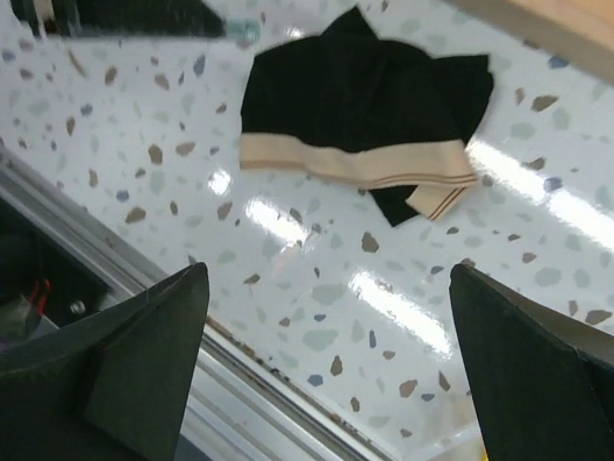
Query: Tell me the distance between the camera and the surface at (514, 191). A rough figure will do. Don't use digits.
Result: Fifteen inches
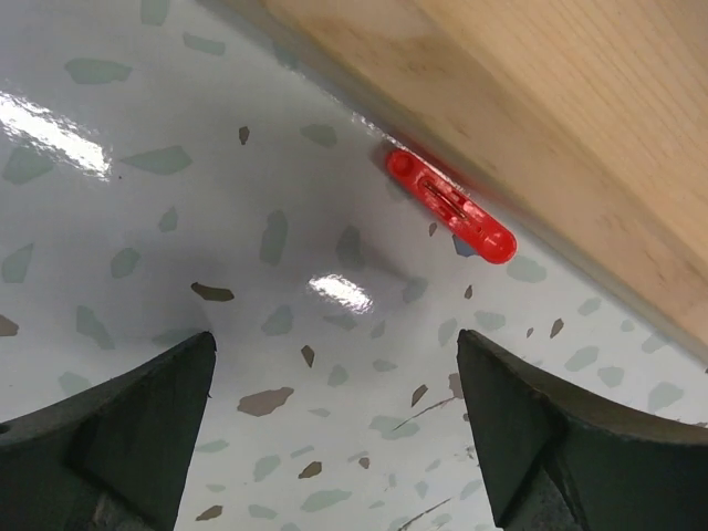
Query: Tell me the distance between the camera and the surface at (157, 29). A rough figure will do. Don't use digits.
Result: Four inches
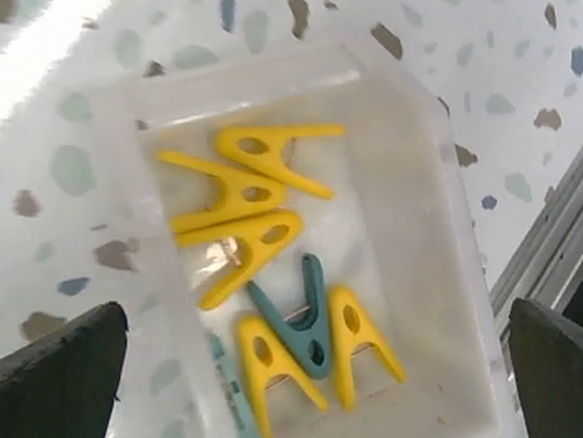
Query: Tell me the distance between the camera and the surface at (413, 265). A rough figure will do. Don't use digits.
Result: Eleven inches
